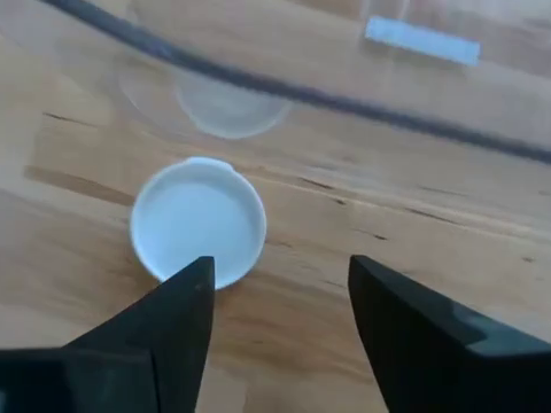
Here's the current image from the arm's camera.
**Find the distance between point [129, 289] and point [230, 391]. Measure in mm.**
48 millimetres.

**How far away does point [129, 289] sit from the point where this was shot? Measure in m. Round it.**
0.12 metres.

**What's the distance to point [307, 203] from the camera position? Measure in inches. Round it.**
5 inches.

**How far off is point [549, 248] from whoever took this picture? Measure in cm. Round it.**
14 centimetres.

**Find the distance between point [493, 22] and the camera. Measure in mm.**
146 millimetres.

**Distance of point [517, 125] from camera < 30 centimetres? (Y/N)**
Y.

